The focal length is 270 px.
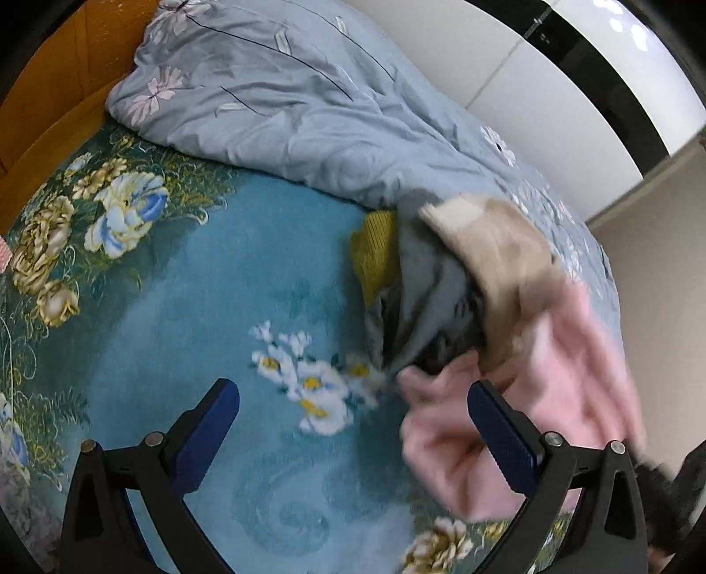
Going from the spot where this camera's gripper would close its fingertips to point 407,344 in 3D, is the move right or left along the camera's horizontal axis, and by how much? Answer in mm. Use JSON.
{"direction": "right", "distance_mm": 62}

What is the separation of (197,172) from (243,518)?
598 millimetres

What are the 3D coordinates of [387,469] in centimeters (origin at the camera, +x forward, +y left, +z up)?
(35.5, -5.3, -25.2)

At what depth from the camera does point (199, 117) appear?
387 mm

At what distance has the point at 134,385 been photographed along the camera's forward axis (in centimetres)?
28.0

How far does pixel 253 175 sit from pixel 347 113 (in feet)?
0.767

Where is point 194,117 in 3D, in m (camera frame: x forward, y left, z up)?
(0.381, 0.317, 0.373)

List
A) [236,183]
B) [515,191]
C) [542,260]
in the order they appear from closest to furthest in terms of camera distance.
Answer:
[542,260] → [236,183] → [515,191]

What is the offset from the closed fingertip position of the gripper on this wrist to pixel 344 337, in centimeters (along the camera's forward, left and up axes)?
(28.2, 1.1, -1.8)

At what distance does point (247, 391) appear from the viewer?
339mm

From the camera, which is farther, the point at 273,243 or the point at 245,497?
the point at 273,243

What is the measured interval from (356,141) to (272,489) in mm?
593

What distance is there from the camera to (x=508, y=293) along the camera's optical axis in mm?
311

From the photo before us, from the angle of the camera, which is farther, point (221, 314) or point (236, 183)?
point (236, 183)

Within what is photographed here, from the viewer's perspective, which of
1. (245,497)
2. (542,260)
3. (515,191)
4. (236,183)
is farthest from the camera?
(515,191)

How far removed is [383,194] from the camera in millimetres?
464

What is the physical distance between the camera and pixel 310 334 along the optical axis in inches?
15.65

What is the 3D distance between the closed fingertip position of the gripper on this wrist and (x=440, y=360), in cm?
23.6

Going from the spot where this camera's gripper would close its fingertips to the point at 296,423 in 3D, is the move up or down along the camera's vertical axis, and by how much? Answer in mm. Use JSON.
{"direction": "down", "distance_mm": 132}

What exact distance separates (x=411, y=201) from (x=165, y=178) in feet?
1.527

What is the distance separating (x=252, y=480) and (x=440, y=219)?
0.433 meters

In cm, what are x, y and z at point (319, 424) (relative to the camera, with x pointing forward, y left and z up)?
(35.4, 4.6, -17.0)

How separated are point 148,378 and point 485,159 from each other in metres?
0.950

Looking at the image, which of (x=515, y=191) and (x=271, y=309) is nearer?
(x=271, y=309)

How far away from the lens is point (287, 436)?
333 mm

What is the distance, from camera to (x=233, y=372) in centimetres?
34.2

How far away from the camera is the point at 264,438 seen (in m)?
0.322
